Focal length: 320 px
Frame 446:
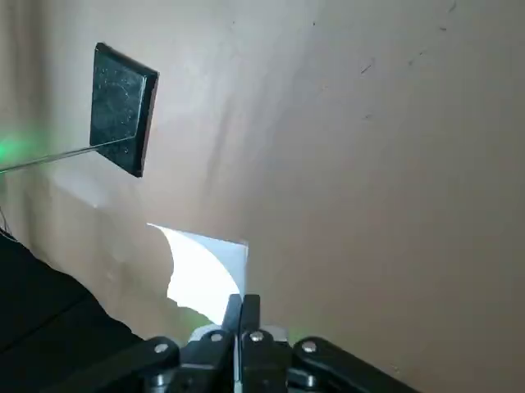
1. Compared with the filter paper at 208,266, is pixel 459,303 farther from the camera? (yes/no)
Yes
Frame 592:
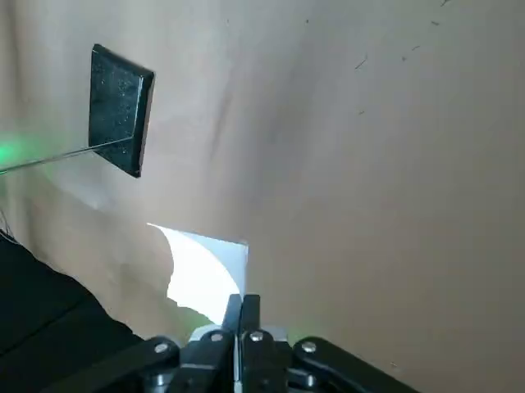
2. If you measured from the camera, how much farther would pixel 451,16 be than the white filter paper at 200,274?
~148mm
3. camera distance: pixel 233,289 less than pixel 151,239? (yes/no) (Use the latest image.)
Yes
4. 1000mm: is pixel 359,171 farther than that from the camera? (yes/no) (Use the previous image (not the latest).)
No
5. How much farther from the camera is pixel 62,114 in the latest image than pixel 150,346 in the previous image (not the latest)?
566mm
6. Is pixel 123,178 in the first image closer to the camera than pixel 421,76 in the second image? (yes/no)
No
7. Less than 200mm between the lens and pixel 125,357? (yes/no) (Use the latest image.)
Yes
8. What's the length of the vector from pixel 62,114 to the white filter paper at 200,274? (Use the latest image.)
~659mm
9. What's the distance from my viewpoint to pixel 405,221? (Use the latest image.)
~426mm
